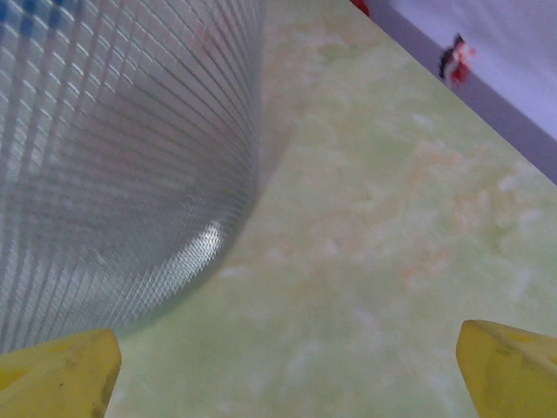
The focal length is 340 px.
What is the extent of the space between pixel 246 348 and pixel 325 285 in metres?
0.049

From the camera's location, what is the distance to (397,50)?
0.297 metres

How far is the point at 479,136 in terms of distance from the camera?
23.8 centimetres

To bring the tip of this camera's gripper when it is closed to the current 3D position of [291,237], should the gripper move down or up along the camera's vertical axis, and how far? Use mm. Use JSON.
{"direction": "up", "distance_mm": 21}

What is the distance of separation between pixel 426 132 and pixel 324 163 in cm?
8.1

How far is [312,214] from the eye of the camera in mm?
195

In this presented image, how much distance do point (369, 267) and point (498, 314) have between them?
0.066 meters

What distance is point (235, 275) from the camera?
0.173 m

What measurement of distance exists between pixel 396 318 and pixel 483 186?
0.361 ft

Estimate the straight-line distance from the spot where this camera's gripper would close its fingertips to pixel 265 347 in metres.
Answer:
0.067

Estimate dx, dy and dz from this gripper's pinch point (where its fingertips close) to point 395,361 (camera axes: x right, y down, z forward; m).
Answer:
(0.050, 0.032, 0.059)

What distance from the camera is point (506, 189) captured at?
212 mm

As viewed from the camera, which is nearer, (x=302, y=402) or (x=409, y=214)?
(x=302, y=402)

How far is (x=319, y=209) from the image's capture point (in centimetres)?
19.8

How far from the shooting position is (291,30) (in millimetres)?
310

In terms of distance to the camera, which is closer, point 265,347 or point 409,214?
point 265,347

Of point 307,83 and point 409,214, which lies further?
point 307,83

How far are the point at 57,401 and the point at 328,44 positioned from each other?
30.7cm

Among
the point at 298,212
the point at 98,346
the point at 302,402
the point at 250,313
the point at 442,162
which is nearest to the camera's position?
the point at 98,346

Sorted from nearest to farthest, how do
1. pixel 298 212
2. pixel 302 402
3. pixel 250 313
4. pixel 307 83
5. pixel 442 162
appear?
pixel 302 402, pixel 250 313, pixel 298 212, pixel 442 162, pixel 307 83

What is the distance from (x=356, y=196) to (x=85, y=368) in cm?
16.1

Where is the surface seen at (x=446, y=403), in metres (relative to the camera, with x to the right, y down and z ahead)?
(0.070, 0.083, 0.143)

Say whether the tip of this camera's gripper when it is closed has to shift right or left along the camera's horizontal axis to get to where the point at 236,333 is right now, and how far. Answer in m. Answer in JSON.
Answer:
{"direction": "left", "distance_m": 0.022}

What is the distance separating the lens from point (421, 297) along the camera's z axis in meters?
0.170

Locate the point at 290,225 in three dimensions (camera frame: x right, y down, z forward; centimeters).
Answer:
(0.5, 0.9, 19.1)

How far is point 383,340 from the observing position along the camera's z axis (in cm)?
15.7

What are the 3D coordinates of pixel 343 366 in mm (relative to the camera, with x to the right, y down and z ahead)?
(28, 70, 150)
